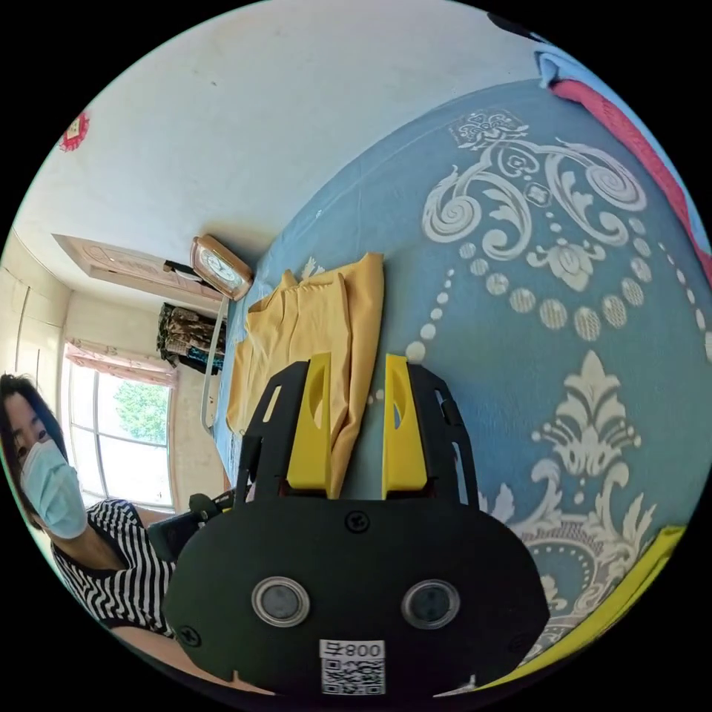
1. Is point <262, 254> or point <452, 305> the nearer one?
Point <452, 305>
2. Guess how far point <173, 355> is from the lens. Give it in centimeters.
About 219.3 cm
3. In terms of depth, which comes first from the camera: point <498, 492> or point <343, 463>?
Point <498, 492>
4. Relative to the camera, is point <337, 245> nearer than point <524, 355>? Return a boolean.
False
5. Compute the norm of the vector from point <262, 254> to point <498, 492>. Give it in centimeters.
About 129.6 cm
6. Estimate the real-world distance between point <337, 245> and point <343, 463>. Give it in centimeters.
About 39.3 cm
